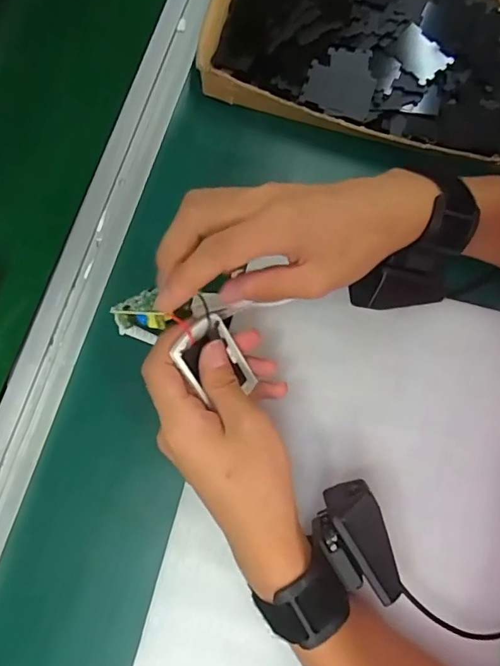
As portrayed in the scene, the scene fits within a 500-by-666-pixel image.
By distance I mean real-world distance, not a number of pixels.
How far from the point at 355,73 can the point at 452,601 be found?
38.9 centimetres

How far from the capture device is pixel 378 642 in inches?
10.71

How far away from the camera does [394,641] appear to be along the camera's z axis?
282 millimetres

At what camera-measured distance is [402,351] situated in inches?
14.02

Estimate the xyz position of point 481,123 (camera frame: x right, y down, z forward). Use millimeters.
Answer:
(186, -167, 378)

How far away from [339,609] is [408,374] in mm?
167

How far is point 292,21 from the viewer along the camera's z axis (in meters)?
0.37

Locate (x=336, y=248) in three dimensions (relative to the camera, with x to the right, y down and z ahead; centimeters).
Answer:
(4.8, -4.6, 26.2)

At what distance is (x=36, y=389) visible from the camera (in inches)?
14.05

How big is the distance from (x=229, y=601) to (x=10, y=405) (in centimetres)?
21.0

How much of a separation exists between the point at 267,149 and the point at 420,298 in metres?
0.19

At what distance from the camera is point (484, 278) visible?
0.36 metres

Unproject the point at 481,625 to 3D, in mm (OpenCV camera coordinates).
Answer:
(159, 199, 327)

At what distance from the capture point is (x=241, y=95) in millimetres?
371

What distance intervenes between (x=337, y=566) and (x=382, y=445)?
9.8cm

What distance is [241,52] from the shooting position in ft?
1.25

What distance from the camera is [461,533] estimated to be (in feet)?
1.11

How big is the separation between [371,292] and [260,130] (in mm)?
186

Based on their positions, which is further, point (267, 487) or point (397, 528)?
point (397, 528)
